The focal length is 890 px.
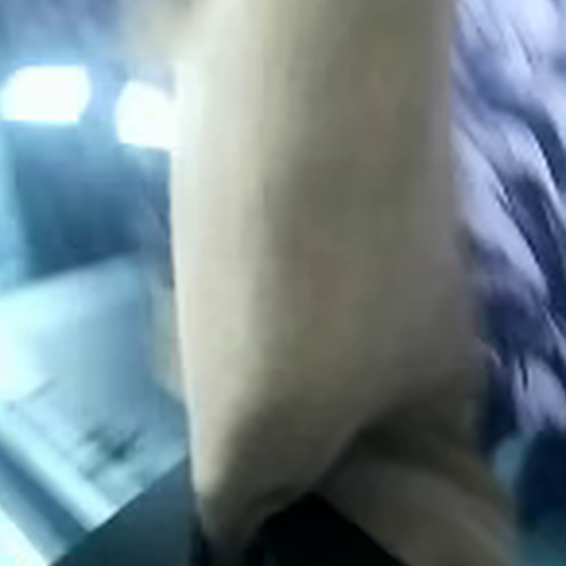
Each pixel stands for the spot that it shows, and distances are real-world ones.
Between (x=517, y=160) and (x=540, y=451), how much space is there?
0.374 feet

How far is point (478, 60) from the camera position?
1.053 feet

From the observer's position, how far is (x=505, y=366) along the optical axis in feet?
1.17

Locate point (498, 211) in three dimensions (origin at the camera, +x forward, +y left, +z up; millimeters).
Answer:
(335, -78, 26)

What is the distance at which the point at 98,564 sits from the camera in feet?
0.37

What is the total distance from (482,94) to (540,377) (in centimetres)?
10.6

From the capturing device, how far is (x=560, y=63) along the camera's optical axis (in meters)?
0.29

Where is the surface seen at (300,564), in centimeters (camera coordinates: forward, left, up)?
(11.5, -0.2, -3.7)

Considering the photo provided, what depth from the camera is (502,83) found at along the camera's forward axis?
0.32 meters

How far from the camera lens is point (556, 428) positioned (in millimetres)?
343

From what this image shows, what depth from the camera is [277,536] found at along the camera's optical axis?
12.5 centimetres

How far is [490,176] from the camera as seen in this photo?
1.092 feet

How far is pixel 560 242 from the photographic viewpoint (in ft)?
1.04

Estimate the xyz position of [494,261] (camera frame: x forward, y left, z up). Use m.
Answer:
(0.343, -0.079, 0.008)
